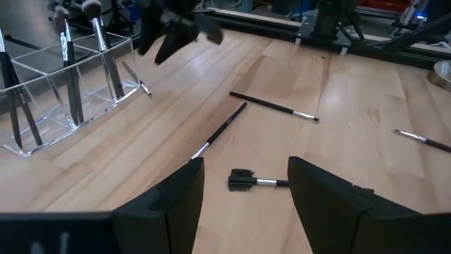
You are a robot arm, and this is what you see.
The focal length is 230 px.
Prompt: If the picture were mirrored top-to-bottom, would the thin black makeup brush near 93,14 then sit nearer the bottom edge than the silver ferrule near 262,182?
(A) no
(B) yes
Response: (B) yes

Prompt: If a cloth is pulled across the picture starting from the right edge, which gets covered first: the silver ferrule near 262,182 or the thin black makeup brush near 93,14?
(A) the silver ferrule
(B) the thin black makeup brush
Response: (A) the silver ferrule

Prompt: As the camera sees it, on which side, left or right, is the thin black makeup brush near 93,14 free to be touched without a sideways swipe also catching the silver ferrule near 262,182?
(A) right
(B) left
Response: (B) left

